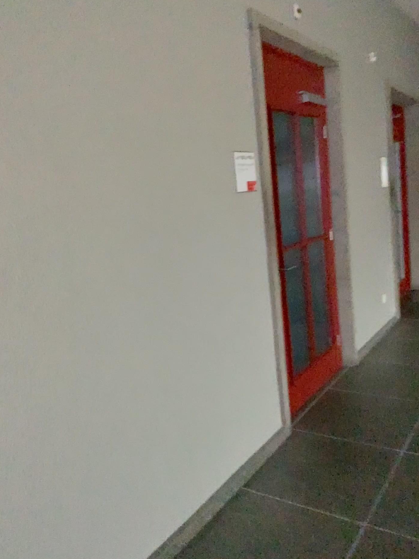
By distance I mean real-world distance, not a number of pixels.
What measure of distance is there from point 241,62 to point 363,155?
6.80 feet

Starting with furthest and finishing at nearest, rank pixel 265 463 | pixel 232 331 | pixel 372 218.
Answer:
1. pixel 372 218
2. pixel 265 463
3. pixel 232 331

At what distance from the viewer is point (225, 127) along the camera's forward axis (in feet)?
8.02

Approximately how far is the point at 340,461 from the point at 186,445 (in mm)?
949

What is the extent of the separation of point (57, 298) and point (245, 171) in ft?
4.54

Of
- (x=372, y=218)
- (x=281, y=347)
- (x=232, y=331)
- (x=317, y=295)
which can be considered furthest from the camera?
(x=372, y=218)

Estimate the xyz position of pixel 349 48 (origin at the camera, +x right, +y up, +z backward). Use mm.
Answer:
(1165, 1916, -3981)

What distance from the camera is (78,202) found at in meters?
1.66

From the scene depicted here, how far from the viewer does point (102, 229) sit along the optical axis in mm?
1763

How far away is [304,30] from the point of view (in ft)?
10.4

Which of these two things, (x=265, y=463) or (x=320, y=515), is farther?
(x=265, y=463)

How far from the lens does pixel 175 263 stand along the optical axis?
2.12 metres

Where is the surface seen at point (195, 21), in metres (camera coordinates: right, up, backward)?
(-0.06, 1.20, -2.22)

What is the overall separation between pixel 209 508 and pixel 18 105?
190 centimetres

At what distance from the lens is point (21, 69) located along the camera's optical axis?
148 centimetres

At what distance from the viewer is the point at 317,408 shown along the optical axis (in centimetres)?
326

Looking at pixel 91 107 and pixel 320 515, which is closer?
pixel 91 107

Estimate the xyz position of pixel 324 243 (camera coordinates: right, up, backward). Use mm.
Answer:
(898, 280, -3756)

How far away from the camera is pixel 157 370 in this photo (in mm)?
2028

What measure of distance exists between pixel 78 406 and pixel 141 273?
56 cm

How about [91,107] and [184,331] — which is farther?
[184,331]

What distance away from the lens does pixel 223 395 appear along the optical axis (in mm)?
2442

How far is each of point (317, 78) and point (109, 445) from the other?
296 cm
